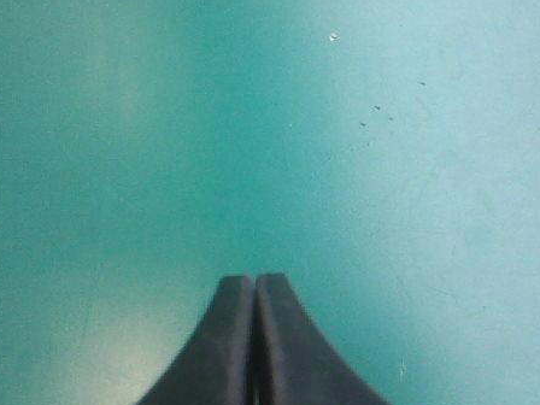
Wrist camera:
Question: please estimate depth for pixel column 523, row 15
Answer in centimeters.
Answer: Close to 34.9 centimeters.

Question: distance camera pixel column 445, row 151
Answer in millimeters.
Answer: It's roughly 344 millimeters from the lens.

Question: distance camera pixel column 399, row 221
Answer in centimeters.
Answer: The depth is 34.2 centimeters.

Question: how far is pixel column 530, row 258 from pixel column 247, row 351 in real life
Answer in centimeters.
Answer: That's roughly 27.1 centimeters.

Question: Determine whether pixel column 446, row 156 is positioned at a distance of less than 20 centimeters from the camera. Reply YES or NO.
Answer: NO

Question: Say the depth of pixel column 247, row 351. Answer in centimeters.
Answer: It's roughly 9.3 centimeters from the lens.

